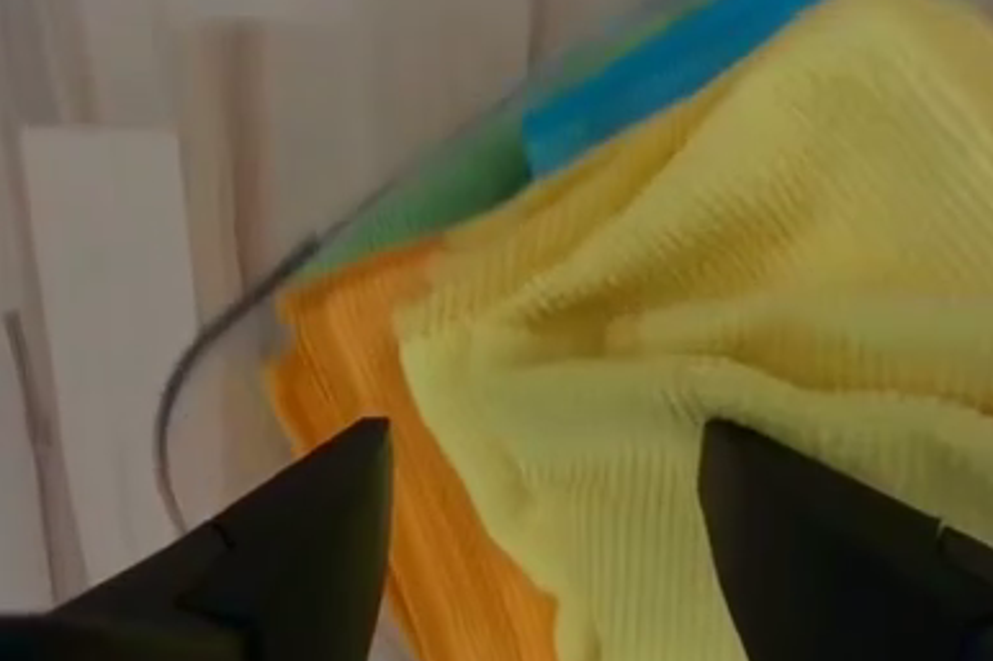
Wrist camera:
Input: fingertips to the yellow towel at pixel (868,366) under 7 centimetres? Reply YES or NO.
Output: YES
